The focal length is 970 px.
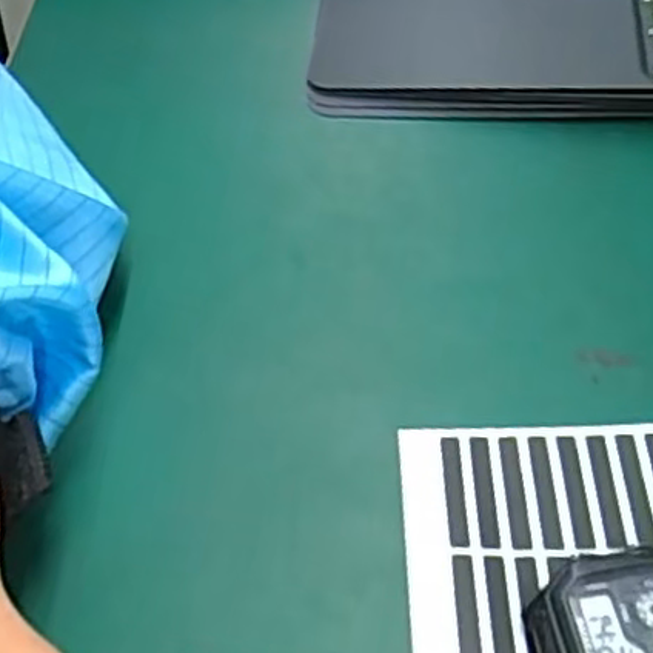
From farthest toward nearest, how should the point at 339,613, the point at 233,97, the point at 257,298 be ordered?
the point at 233,97 > the point at 257,298 > the point at 339,613

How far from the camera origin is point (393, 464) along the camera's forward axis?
24.4cm

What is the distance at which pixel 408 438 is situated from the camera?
247mm

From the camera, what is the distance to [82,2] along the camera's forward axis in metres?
0.38

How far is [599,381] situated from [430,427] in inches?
1.89

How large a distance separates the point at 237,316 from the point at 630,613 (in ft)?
0.42

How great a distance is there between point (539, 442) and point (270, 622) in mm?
79

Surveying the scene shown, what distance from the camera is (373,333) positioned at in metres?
0.27

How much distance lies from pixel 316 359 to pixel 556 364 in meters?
0.07

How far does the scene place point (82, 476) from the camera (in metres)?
0.24

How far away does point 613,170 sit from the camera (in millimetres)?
310

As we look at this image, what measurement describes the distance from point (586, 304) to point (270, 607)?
12.2 centimetres

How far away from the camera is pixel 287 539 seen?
233 millimetres

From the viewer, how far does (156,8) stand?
0.37 meters

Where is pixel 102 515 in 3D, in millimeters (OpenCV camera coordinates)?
(-53, 44, 239)

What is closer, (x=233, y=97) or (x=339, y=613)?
(x=339, y=613)

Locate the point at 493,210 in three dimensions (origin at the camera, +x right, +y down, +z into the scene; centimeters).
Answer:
(5.2, -3.6, 29.7)

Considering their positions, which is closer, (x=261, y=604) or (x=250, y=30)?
(x=261, y=604)

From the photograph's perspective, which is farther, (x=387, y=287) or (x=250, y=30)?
(x=250, y=30)

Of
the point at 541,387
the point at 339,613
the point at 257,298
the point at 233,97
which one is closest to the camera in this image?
the point at 339,613

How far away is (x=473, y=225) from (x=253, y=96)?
10.1 cm

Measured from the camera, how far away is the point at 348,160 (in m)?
0.31

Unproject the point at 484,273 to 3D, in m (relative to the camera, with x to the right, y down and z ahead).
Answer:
(0.046, -0.016, 0.281)
